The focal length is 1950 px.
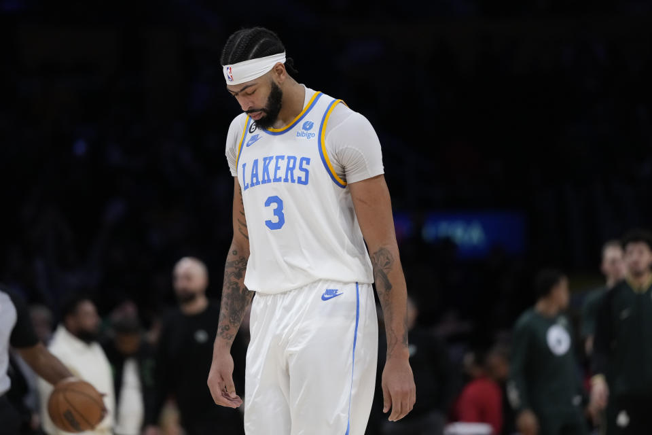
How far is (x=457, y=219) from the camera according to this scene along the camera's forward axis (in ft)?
99.5

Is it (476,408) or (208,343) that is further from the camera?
(476,408)

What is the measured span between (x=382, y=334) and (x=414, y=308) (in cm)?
54

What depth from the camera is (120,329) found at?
55.6 ft

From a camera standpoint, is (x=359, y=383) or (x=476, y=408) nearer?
(x=359, y=383)

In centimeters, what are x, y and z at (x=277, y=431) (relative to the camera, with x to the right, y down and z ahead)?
(-17, 74, 673)

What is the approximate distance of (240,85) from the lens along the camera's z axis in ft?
22.7

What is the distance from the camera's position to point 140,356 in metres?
17.1

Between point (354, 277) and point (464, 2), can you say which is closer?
point (354, 277)

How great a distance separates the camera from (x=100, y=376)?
1489cm

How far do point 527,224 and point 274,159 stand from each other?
23.2 meters

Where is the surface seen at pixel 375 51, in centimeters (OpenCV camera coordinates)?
(92, -309, 3653)

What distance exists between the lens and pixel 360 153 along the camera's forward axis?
6.79 m

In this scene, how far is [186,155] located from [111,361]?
13420 millimetres

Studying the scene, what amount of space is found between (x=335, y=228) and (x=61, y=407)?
11.4 ft

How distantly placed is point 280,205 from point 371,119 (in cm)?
2630

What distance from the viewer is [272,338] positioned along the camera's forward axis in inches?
266

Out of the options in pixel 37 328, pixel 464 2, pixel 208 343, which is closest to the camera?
pixel 208 343

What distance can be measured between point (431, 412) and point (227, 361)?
1069cm

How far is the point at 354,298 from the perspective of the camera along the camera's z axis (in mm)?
6828

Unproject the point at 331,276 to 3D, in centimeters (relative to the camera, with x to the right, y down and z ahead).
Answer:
(2, 20, 680)

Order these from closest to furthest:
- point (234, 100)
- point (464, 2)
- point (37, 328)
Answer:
point (37, 328) < point (234, 100) < point (464, 2)

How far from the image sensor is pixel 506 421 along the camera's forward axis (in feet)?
67.5
